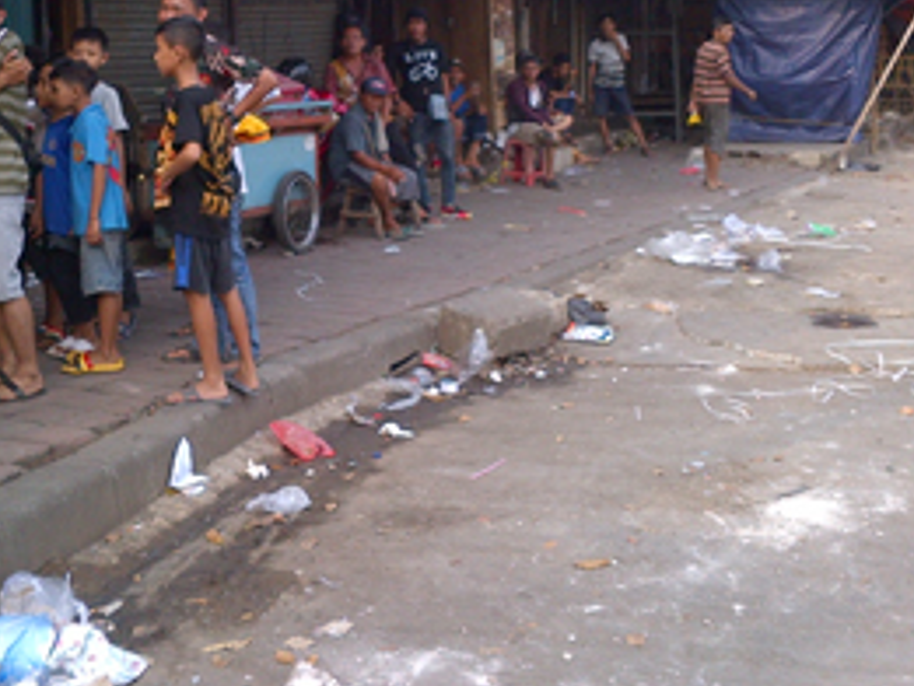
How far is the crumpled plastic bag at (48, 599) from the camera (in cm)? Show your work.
Opposite edges: (0, 603), (87, 610)
Actual size ≈ 27.5 cm
Apparent size = √((87 − 0)² + (610 − 603)²) = 87 px
Focal length ≈ 1280 px
Depth = focal length × actual size ÷ apparent size = 1280 × 27.5 ÷ 87 = 404.6 cm
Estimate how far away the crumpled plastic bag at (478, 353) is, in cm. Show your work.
Opposite edges: (483, 328), (471, 378)
Actual size ≈ 28.2 cm
Apparent size = √((483 − 471)² + (378 − 328)²) = 51 px
Depth = focal length × actual size ÷ apparent size = 1280 × 28.2 ÷ 51 = 707.8 cm
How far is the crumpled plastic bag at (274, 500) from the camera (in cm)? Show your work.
Opposite edges: (248, 511), (308, 493)
Actual size ≈ 23.6 cm
Apparent size = √((308 − 248)² + (511 − 493)²) = 63 px
Depth = focal length × actual size ÷ apparent size = 1280 × 23.6 ÷ 63 = 479.5 cm
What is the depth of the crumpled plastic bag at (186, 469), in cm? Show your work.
Opposite edges: (187, 437), (187, 495)
Actual size ≈ 22.9 cm
Apparent size = 495 − 437 = 58 px
Depth = focal length × actual size ÷ apparent size = 1280 × 22.9 ÷ 58 = 505.4 cm
